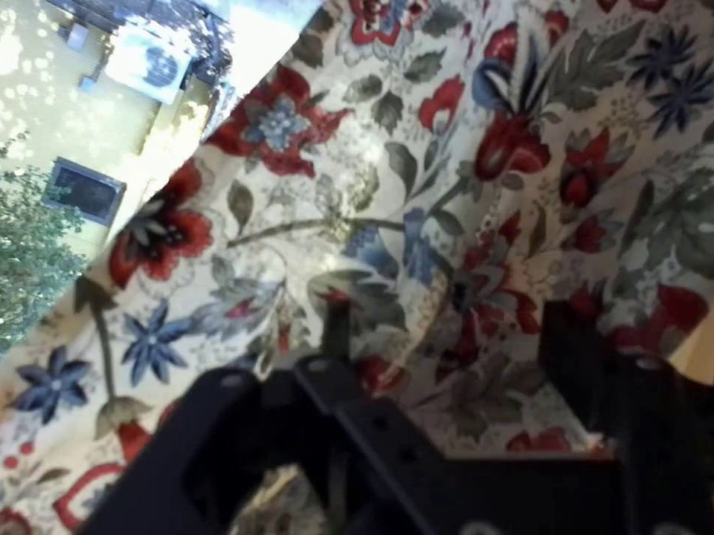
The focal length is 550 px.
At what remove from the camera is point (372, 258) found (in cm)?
16.0

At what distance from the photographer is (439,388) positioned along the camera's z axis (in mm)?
170

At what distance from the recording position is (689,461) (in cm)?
8.5

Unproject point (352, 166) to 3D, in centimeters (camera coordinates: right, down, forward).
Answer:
(-0.1, -3.1, 16.5)

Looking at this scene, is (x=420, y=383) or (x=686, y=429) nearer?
(x=686, y=429)

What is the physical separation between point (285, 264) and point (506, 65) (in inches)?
3.25

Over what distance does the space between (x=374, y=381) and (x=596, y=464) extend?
6.6 cm

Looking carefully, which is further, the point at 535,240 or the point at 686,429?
the point at 535,240

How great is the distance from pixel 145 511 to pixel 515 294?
0.122 metres

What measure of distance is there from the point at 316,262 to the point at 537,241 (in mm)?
67

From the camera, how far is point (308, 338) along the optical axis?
6.31 inches

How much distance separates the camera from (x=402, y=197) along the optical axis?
15.9 centimetres

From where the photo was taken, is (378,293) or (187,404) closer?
(187,404)

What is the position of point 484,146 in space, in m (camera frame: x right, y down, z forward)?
(0.034, -0.032, 0.146)

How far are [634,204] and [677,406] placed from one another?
0.079 meters

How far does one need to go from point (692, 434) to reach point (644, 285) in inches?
2.91

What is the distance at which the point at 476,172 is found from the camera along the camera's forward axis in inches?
5.82

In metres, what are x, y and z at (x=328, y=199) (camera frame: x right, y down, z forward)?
(-0.009, -0.021, 0.166)

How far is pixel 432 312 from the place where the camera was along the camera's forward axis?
15.3cm

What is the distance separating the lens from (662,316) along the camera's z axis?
0.505 feet

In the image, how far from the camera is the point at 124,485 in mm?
84
